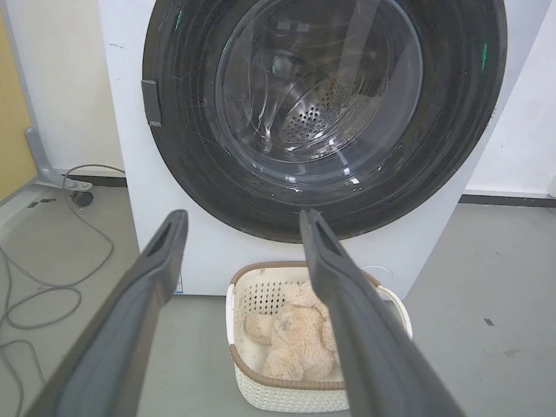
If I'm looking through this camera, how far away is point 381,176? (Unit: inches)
It's 19.6 inches away.

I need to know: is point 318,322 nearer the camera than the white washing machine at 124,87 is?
no

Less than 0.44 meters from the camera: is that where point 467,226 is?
no

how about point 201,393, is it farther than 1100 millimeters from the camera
no

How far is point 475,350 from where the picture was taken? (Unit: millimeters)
I'd estimate 668 millimeters.

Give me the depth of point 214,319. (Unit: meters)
0.644 meters or so.

